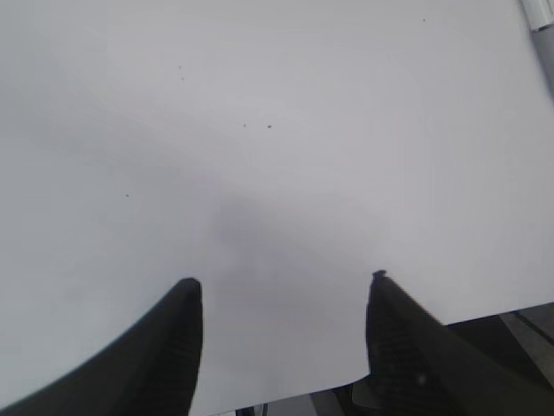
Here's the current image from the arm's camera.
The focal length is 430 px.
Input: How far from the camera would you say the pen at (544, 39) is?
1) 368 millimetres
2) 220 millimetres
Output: 2) 220 millimetres
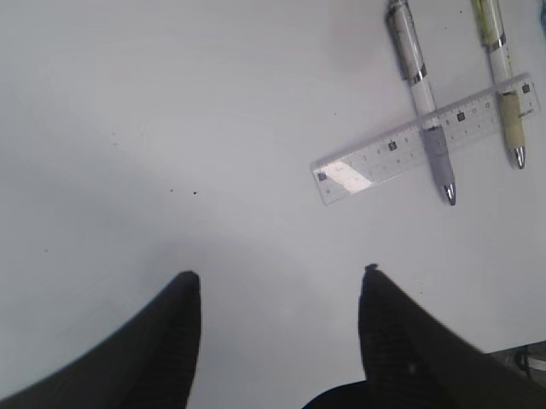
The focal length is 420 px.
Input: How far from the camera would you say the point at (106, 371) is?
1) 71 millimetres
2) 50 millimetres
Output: 1) 71 millimetres
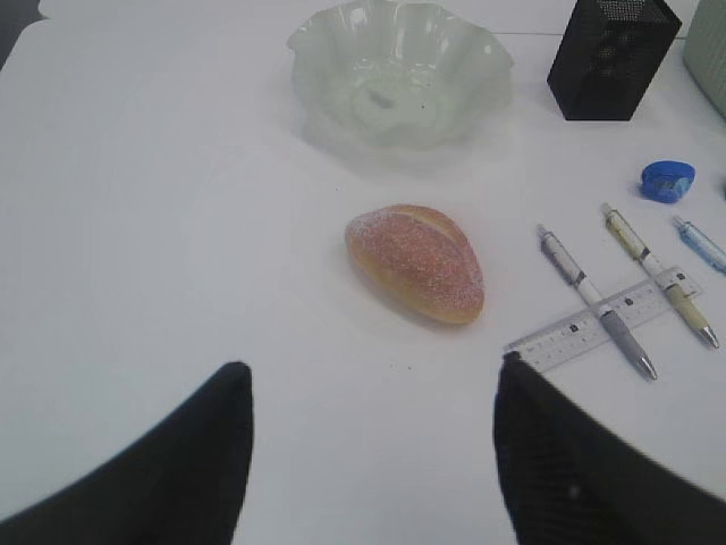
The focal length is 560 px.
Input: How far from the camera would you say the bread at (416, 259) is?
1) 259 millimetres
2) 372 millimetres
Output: 2) 372 millimetres
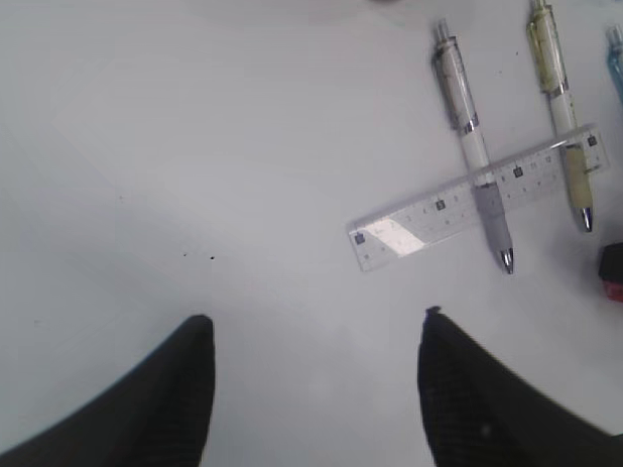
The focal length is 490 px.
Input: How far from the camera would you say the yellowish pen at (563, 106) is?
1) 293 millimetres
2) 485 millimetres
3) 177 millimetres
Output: 1) 293 millimetres
